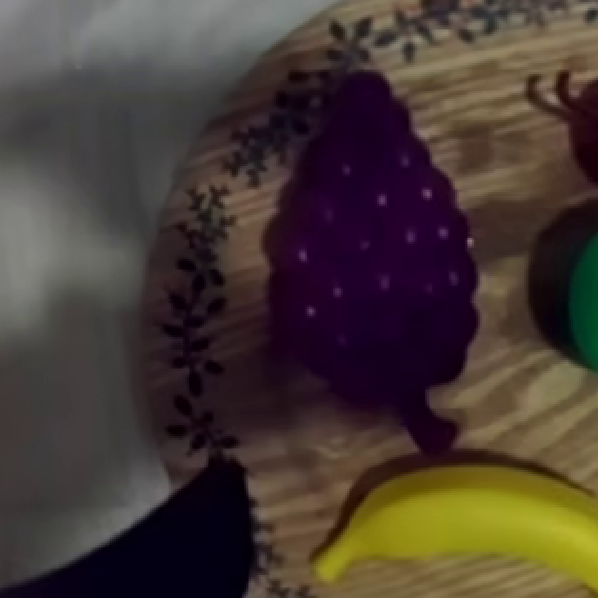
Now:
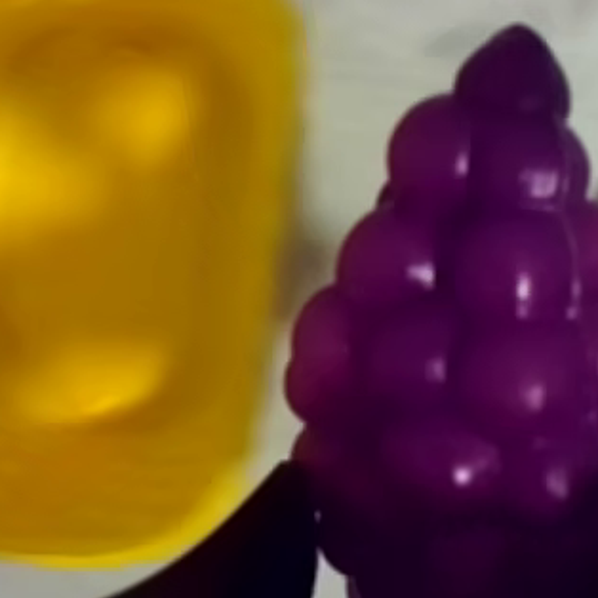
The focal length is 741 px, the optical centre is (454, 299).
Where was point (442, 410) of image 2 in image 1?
moved
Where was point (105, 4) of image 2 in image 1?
out of view
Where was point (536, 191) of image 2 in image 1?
moved
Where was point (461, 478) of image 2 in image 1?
moved
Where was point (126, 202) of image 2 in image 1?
out of view
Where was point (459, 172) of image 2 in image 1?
moved
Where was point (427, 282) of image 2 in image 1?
moved
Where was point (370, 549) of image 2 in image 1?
on the gripper
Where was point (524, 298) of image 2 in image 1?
moved
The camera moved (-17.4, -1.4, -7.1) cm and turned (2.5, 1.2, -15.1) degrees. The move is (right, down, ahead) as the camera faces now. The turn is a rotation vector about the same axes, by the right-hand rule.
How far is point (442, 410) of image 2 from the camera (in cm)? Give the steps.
In image 1: it moved, so can't triangulate
Depth ≈ 10.6 cm
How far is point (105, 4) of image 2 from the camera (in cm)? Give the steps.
In image 1: out of view, so can't triangulate
Depth ≈ 28.6 cm
